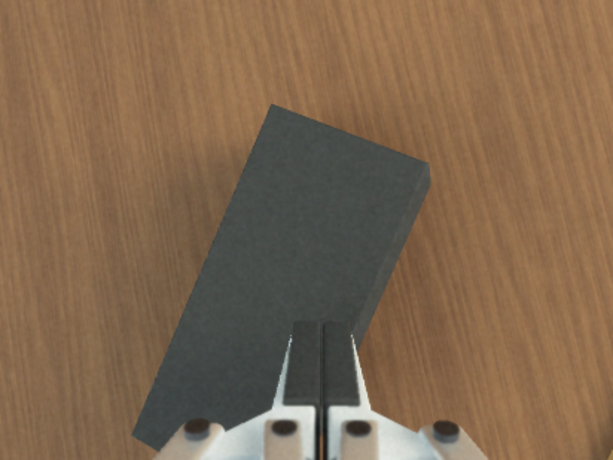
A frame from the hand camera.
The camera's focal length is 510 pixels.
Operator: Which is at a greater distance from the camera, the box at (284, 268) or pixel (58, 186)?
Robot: pixel (58, 186)
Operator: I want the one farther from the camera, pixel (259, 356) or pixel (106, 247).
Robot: pixel (106, 247)
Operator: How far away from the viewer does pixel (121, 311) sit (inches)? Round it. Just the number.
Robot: 8
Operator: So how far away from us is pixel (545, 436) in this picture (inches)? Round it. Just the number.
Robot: 7
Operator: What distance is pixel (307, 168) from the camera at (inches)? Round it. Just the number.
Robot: 6
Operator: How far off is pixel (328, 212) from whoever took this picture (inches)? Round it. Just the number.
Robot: 6
